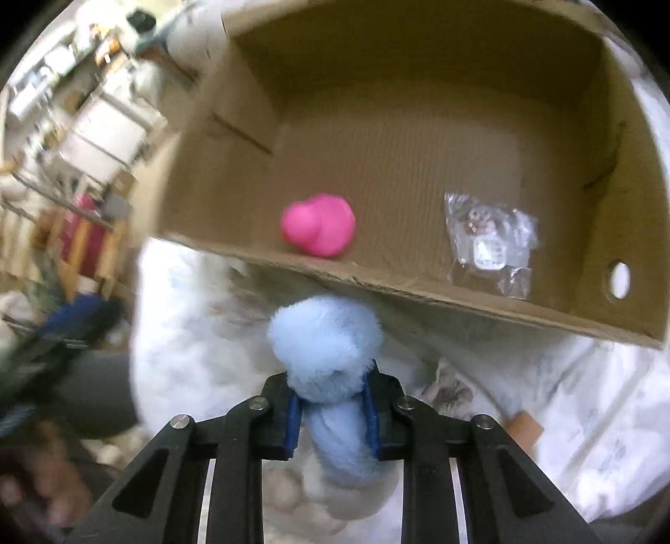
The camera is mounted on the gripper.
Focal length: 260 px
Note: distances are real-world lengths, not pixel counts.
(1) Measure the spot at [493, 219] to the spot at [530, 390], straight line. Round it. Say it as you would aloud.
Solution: Five inches.
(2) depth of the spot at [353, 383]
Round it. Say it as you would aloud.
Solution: Four inches.
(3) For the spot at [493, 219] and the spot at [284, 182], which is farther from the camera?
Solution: The spot at [284, 182].
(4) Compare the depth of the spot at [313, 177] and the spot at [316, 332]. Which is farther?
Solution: The spot at [313, 177].
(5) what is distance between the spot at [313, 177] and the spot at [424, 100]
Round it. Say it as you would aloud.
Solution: Five inches.
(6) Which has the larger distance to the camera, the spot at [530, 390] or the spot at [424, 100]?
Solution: The spot at [424, 100].
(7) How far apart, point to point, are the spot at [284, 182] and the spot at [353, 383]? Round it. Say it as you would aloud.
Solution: Seven inches.
